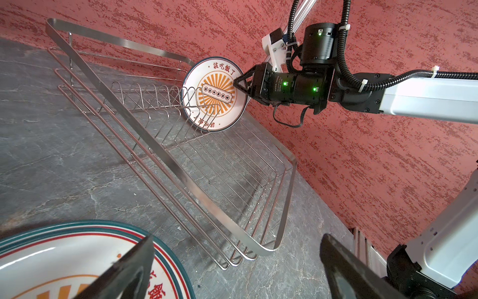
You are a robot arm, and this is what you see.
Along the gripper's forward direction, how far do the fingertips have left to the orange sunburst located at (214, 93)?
Looks like 39.8 centimetres.
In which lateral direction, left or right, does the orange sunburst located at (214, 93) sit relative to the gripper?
Confirmed: left.
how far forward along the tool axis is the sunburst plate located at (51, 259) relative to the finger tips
3.0 centimetres forward.
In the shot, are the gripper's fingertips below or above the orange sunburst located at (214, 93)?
The gripper's fingertips appear below the orange sunburst located at (214, 93) in the shot.
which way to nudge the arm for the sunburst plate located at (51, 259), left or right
Left, judging by the image.
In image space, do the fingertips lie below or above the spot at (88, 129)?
The fingertips appear below the spot at (88, 129) in the photo.
